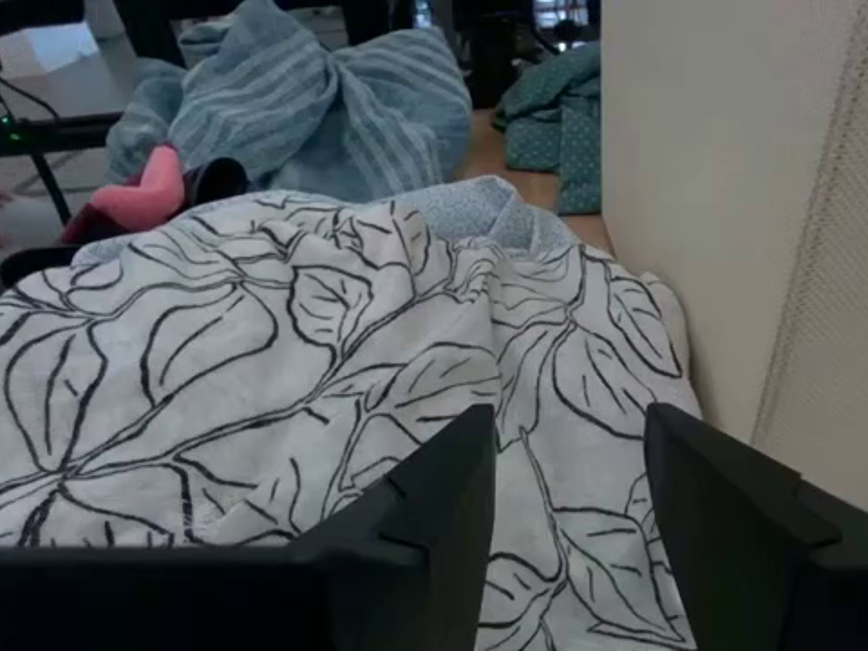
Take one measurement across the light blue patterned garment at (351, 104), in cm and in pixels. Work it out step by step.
Actual size ≈ 28.1 cm
Opposite edges: (137, 86), (469, 114)
Size in the image = √((469 - 137)² + (114 - 86)²) = 333 px
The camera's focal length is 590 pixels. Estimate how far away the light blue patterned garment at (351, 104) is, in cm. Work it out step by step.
Distance = focal length · actual size / size in the image = 590 · 28.1 / 333 = 49.8 cm
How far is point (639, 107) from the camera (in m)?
0.293
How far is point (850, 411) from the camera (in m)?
0.176
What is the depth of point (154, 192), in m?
0.273
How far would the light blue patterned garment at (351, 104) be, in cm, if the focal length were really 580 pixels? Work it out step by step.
Distance = focal length · actual size / size in the image = 580 · 28.1 / 333 = 48.9 cm
